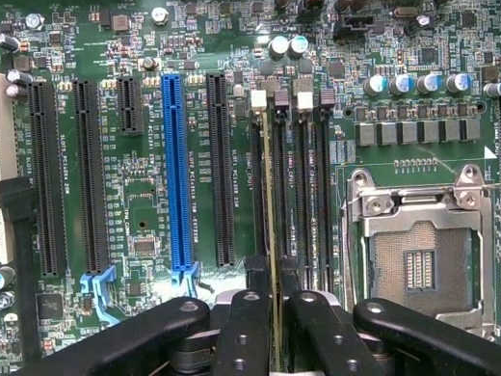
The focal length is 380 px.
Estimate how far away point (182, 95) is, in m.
0.18
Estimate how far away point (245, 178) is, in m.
0.19
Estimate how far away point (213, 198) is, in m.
0.18
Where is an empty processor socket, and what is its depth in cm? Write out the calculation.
Pixel: (419, 261)
Opposite edges: (360, 253), (494, 248)
Apparent span = √((494 - 360)² + (253 - 248)²) = 134 px
Actual span ≈ 6.9 cm
Distance = focal length × actual span / apparent span = 380 × 6.9 / 134 = 19.6 cm
